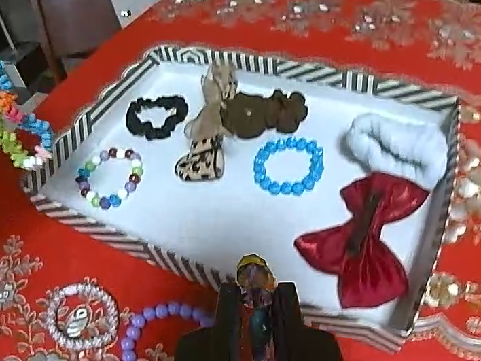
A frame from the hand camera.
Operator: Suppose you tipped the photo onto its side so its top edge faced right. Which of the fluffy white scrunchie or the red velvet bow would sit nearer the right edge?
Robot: The fluffy white scrunchie
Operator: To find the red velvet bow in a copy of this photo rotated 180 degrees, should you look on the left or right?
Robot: Left
